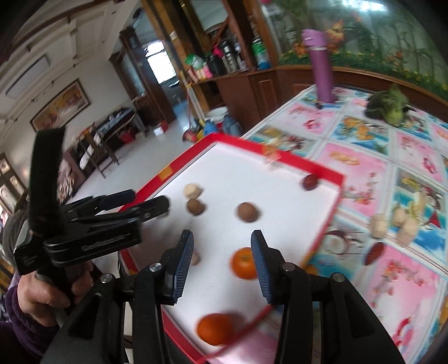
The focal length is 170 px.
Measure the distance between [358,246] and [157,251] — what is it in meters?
0.25

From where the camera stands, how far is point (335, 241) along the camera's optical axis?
15.4 centimetres

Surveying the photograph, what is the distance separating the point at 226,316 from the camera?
0.438 ft

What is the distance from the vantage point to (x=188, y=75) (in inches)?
65.65

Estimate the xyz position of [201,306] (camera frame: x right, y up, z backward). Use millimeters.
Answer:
(-21, -121, -149)

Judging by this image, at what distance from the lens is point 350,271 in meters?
0.12

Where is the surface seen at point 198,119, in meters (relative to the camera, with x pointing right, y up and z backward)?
(-0.311, 0.926, -2.139)

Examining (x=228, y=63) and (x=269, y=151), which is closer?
(x=269, y=151)

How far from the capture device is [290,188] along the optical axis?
0.732 ft

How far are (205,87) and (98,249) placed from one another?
213.6 cm

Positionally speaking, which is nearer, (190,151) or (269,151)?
(269,151)

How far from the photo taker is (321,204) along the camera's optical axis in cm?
19.0

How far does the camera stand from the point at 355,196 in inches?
7.07

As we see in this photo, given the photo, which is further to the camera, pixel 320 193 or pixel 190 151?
pixel 190 151

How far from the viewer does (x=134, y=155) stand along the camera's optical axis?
2.79 meters

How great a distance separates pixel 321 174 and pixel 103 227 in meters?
0.25

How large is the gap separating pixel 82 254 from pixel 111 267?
1576 mm

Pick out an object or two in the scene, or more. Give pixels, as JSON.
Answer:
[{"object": "cloth", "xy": [392, 173]}]
